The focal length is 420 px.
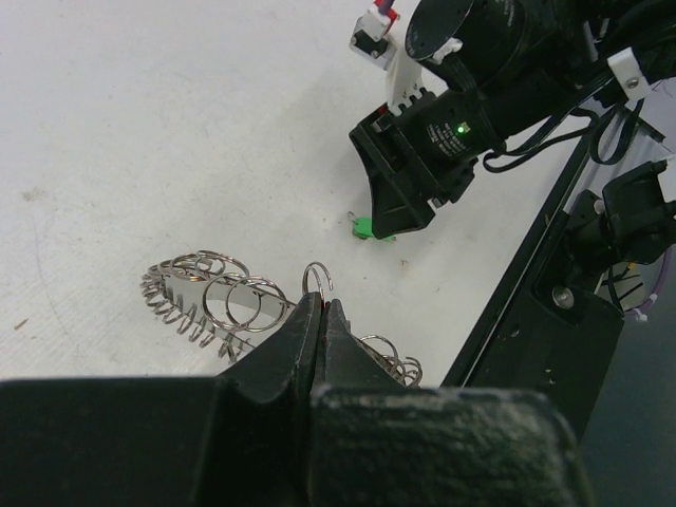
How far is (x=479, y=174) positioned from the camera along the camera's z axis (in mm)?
548

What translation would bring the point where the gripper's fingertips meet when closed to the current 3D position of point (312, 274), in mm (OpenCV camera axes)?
(-20, 0, 294)

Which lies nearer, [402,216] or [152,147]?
[402,216]

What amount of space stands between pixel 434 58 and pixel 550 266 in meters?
0.36

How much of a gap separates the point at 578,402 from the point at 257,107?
1.660 feet

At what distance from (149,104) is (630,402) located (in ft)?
2.14

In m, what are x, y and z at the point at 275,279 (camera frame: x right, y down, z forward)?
(-0.063, 0.022, 0.431)

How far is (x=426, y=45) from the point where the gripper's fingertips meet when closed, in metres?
0.19

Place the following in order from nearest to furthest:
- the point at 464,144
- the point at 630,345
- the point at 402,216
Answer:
the point at 464,144
the point at 402,216
the point at 630,345

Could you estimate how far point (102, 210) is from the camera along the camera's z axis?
41.7 centimetres

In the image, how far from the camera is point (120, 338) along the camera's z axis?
37.8cm

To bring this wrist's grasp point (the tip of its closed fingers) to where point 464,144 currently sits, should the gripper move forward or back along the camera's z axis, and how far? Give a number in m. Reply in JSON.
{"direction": "forward", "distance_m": 0.159}

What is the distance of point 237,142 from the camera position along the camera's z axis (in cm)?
48.1

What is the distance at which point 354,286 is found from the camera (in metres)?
0.45

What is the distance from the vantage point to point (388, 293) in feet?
1.49

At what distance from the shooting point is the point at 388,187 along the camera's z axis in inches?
14.43

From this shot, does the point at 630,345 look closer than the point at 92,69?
No

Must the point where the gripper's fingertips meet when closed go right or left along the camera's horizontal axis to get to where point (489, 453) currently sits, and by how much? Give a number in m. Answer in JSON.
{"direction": "right", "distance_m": 0.016}

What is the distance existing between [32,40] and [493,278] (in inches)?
23.62

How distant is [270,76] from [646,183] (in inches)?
17.45

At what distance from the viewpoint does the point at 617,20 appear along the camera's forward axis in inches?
9.27

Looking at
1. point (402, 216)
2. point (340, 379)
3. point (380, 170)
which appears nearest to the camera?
point (340, 379)

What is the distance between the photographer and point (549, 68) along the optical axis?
255mm

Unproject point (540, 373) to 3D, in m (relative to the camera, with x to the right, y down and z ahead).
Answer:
(0.229, 0.129, 0.461)

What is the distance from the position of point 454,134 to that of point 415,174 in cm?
4.7

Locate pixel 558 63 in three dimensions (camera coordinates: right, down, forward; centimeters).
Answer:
(13.7, -12.0, 25.3)
